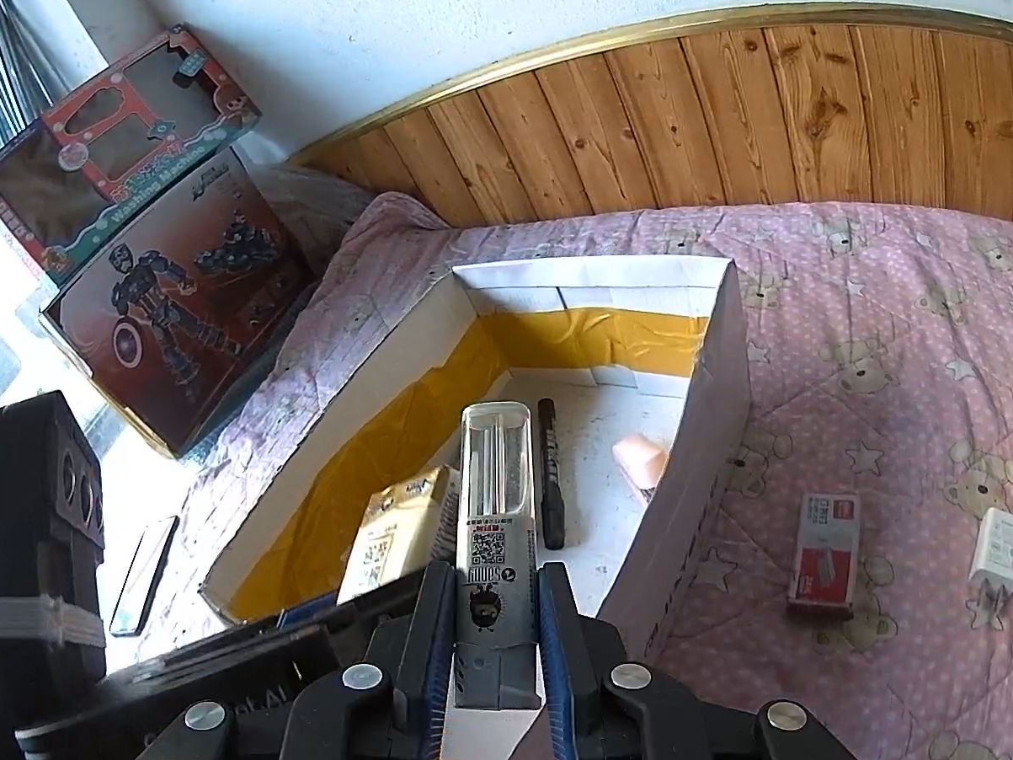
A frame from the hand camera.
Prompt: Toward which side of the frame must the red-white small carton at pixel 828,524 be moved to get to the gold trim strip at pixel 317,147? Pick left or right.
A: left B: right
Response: A

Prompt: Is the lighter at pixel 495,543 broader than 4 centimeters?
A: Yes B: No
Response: B

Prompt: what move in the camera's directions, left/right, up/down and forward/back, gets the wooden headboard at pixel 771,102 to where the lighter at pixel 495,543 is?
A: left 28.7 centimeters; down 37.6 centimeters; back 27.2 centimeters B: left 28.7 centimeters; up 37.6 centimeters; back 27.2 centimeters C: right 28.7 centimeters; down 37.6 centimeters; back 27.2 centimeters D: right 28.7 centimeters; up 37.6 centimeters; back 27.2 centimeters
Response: A

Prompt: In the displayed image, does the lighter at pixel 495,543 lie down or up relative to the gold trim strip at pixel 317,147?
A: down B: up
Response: A

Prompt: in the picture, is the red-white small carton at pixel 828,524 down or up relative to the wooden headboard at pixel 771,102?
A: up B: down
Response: B

